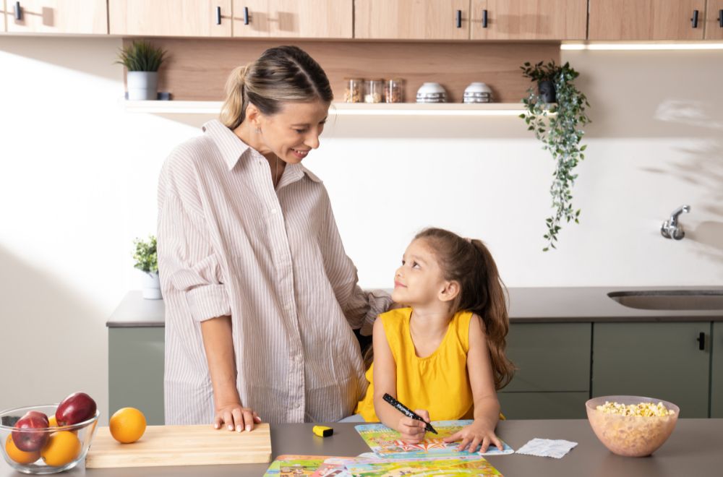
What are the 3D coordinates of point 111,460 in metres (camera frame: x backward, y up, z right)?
(-1.38, -0.36, -0.41)

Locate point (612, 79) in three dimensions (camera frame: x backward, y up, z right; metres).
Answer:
(-3.32, 0.63, 1.00)

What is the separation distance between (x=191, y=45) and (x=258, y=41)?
0.82 ft

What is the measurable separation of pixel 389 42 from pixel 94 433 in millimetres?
2178

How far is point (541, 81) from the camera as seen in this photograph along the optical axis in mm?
3193

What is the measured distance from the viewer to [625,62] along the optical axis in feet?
10.9

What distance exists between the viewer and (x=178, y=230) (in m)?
1.74

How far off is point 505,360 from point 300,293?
51 centimetres

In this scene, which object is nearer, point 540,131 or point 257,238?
point 257,238

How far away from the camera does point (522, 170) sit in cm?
336

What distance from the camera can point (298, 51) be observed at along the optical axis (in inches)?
70.6

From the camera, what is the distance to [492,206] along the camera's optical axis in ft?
11.1

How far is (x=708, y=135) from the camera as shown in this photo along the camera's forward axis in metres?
3.38

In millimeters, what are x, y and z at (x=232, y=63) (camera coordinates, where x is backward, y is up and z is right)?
(-3176, 667, -491)

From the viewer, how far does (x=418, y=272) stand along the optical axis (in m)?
1.98

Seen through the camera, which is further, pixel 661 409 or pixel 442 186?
pixel 442 186

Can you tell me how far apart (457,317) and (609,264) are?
166cm

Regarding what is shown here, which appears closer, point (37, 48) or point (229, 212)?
point (229, 212)

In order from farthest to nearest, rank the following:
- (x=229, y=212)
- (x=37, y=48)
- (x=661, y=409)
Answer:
(x=37, y=48), (x=229, y=212), (x=661, y=409)

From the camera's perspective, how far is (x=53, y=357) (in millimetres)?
3266

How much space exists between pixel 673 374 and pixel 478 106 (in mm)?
1170

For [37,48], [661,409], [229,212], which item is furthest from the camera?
[37,48]

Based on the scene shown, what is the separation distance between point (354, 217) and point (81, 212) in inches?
41.8
